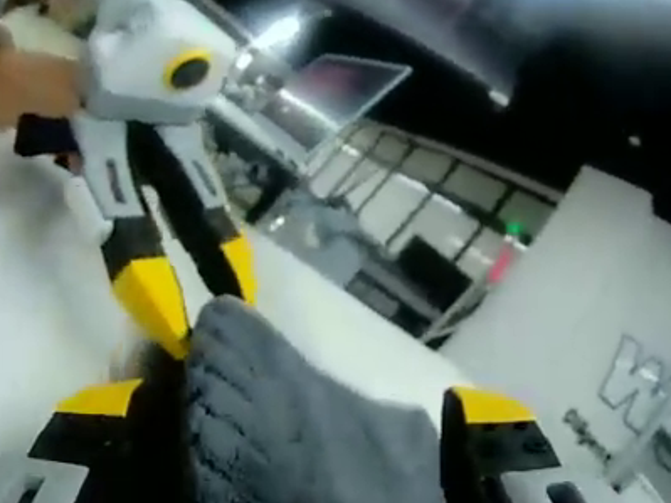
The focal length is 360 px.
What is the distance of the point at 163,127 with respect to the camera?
204 mm

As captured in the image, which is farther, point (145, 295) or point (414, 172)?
point (414, 172)

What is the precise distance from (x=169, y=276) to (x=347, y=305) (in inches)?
21.39

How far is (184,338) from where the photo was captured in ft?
0.514

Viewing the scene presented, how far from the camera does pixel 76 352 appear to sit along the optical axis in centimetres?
13.7

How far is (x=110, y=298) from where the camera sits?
190mm

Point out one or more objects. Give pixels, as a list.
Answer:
- towel (298, 481)

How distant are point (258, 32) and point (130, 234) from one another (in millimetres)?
5588

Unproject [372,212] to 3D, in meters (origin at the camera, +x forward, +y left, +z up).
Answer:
(5.073, -0.538, 0.549)

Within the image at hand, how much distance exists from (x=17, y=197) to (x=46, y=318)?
10.8 centimetres

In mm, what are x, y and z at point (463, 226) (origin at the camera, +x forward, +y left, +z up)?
(3990, -1512, 274)

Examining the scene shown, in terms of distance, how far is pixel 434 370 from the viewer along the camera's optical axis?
2.609 feet

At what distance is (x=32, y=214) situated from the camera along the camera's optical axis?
174 millimetres

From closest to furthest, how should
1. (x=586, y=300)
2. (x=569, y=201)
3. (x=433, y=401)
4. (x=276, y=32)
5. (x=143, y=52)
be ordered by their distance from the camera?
(x=143, y=52), (x=433, y=401), (x=586, y=300), (x=569, y=201), (x=276, y=32)

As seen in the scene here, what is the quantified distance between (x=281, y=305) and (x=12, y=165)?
0.330m

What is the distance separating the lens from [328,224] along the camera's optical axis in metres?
2.502

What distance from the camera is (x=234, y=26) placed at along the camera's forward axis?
4477mm

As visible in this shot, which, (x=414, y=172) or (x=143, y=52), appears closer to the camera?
(x=143, y=52)
